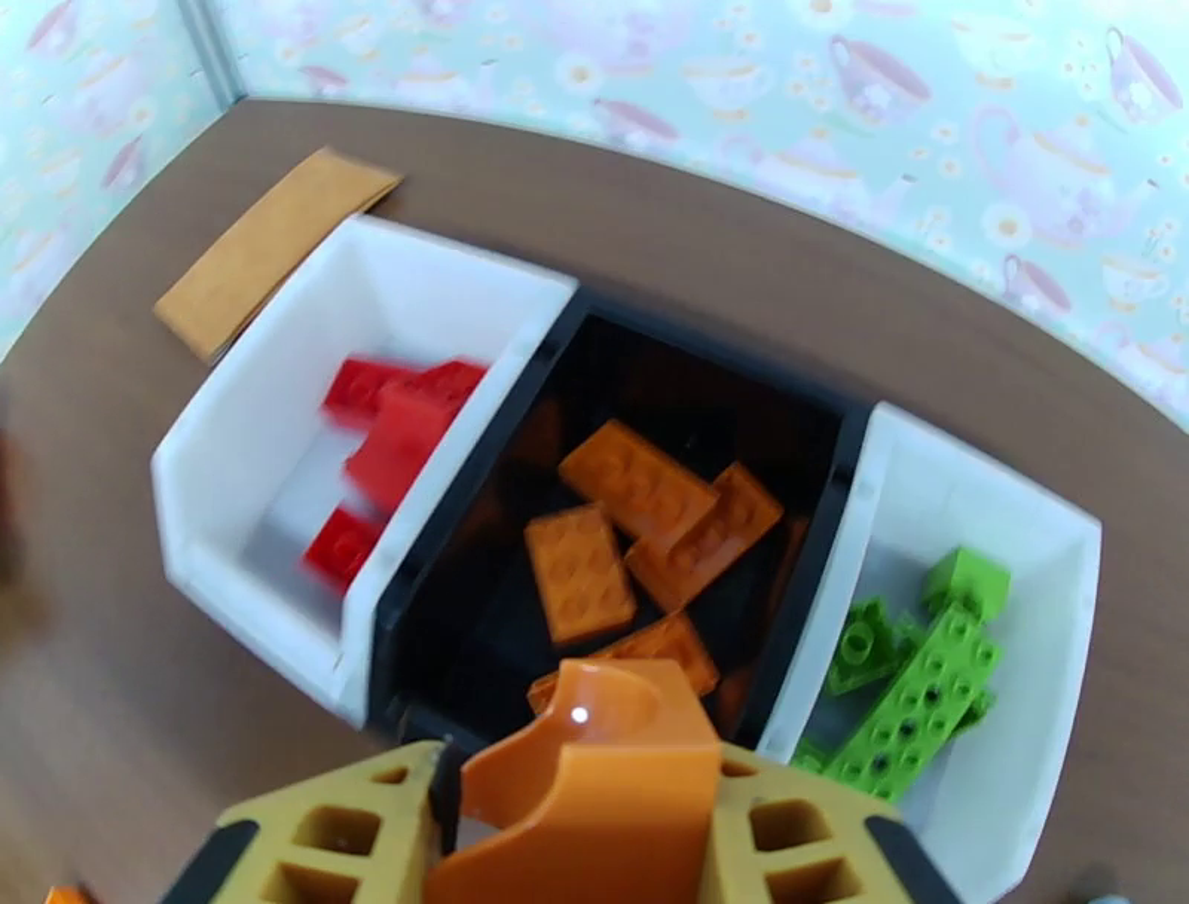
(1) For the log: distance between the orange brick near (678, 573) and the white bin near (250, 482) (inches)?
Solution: About 8 inches, straight-line.
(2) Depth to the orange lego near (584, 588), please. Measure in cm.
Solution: Roughly 24 centimetres from the viewpoint.
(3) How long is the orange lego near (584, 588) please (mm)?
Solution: 50 millimetres or so.
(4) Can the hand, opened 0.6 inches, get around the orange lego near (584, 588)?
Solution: no
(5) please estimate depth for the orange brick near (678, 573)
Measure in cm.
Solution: Looks like 24 centimetres.
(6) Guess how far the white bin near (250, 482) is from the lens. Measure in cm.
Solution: 26 centimetres or so.
